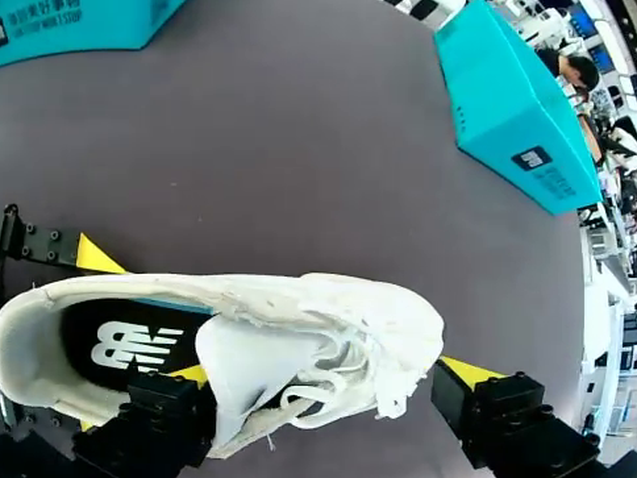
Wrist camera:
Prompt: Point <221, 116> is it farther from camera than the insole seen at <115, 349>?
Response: yes

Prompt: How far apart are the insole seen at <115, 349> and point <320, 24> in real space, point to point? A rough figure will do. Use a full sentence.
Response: In the real scene, the insole seen at <115, 349> and point <320, 24> are separated by 16 inches, point to point.

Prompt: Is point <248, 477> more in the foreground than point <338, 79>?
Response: yes

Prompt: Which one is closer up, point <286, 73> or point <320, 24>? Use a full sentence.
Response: Between point <320, 24> and point <286, 73>, the nearer to the camera turns out to be point <286, 73>.

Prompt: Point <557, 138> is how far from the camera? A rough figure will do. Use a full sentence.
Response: The z-distance from the camera to point <557, 138> is 10 inches.

